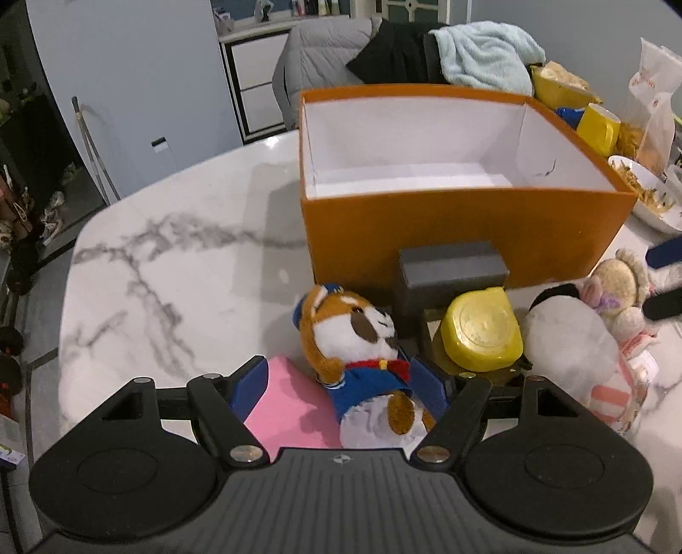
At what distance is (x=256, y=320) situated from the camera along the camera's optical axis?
27.0 cm

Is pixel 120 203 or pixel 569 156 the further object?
pixel 120 203

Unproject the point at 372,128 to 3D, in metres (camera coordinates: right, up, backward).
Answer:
(0.037, 0.187, -0.348)

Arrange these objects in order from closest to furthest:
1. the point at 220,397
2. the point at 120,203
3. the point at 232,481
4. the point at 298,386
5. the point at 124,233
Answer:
the point at 232,481 < the point at 220,397 < the point at 298,386 < the point at 124,233 < the point at 120,203

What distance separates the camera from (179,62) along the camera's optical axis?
116.8 cm

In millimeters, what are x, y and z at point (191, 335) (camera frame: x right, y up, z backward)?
(-135, -45, -263)

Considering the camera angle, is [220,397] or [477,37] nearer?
[220,397]

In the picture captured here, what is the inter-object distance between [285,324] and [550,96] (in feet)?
2.565

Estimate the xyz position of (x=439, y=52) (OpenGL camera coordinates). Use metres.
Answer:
(0.228, 0.539, -0.567)

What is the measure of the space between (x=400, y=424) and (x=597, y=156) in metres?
0.314

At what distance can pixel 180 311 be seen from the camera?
0.915 ft

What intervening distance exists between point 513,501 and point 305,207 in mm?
171

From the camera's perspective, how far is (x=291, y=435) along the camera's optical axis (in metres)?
0.187

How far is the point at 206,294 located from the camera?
289 mm

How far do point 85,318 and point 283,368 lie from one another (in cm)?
26.0

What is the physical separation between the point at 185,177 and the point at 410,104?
33.6 cm

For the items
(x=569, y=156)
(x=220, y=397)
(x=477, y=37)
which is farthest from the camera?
(x=477, y=37)

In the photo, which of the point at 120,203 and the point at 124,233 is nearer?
the point at 124,233

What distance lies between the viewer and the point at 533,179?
0.352 m

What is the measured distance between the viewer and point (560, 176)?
0.293 m

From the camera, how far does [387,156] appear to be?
383 mm

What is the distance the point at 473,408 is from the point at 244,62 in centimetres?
190.5

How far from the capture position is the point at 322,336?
0.186m
